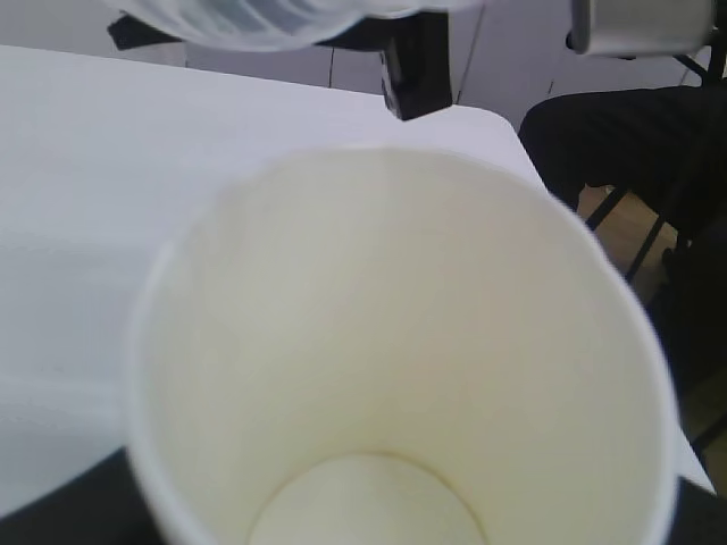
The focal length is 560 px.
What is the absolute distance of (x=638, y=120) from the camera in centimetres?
102.8

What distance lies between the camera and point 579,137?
1054 millimetres

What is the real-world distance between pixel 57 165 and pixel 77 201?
0.138ft

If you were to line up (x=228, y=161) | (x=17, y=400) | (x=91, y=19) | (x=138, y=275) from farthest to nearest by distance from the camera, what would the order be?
(x=91, y=19), (x=228, y=161), (x=138, y=275), (x=17, y=400)

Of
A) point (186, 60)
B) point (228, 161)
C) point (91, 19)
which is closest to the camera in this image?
point (228, 161)

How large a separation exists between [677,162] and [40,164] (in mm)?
1018

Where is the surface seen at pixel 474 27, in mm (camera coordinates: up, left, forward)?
(644, -315, 1601)

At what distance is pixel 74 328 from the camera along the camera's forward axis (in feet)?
0.765

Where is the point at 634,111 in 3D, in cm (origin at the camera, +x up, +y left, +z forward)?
(26.1, -49.8, 103.6)

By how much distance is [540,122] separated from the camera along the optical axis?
109.0 cm

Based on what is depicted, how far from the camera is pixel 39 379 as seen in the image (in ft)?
0.692

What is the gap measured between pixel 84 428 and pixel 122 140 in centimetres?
22.1

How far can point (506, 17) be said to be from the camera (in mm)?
1604

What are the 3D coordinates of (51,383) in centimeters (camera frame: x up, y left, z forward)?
(-4.8, 11.7, 21.1)

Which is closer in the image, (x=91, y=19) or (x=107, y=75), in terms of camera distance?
(x=107, y=75)

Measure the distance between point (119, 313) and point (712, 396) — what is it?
1.205 meters

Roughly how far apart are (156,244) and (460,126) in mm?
274

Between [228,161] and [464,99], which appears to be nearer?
[228,161]

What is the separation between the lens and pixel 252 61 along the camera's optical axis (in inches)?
59.07

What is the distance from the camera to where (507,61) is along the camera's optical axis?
5.565ft

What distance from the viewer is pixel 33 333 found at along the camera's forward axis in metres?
0.228

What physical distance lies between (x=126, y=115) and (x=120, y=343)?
21.9 centimetres

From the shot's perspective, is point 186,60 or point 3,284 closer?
point 3,284
